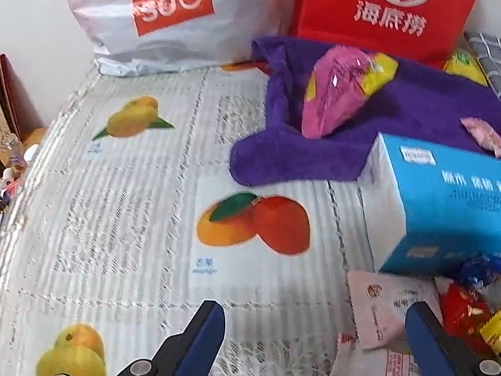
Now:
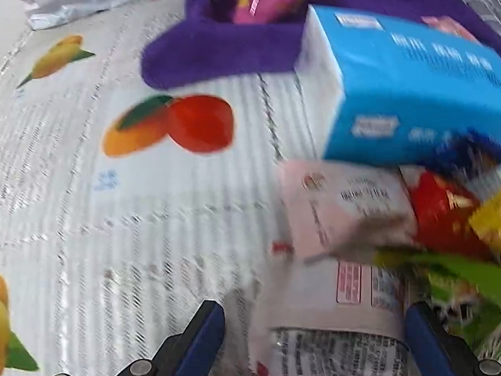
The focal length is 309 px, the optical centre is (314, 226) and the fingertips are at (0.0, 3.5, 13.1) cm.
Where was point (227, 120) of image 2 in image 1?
[304, 225]
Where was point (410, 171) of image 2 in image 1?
[442, 281]
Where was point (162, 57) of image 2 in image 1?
[249, 158]
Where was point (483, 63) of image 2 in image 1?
out of view
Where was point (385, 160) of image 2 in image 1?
[424, 271]
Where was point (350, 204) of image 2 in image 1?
[399, 310]
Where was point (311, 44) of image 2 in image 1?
[377, 168]
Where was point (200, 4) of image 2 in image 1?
[279, 104]
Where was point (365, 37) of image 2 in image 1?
[423, 174]
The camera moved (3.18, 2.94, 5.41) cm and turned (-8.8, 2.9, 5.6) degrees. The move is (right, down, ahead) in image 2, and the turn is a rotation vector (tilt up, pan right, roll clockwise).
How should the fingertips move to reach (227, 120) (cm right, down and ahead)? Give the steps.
In image 1: (304, 225)
Lens distortion: too large to triangulate
Estimated depth ≈ 17.2 cm
Right of the camera ≈ -5.2 cm
Down from the camera ≈ -6.4 cm
Offset = (right, down, depth) − fingertips = (-5.2, -6.4, 17.2) − (0.0, 3.5, 13.1) = (-5.2, -9.9, 4.1) cm
Would closing now pinch that exact spot? no
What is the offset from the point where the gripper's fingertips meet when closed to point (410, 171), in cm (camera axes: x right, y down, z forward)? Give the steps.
In image 1: (442, 281)
Lens distortion: too large to triangulate
Estimated depth ≈ 16.5 cm
Right of the camera ≈ 5.4 cm
Down from the camera ≈ -3.1 cm
Offset = (right, down, depth) − fingertips = (5.4, -3.1, 16.5) − (0.0, 3.5, 13.1) = (5.4, -6.6, 3.4) cm
Would closing now pinch that exact spot? no
